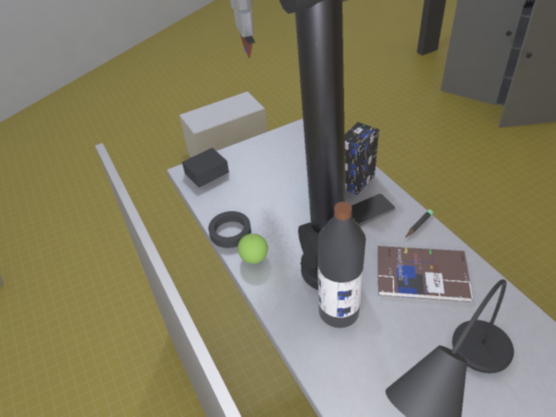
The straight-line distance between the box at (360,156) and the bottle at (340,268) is 0.42m.
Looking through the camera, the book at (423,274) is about 1.13m away.
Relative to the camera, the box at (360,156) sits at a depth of 1.26m.
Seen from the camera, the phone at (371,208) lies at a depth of 1.30m.
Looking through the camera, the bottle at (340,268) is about 0.92m away.
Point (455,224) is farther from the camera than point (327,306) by 1.28m.
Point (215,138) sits 2.57m from the camera.
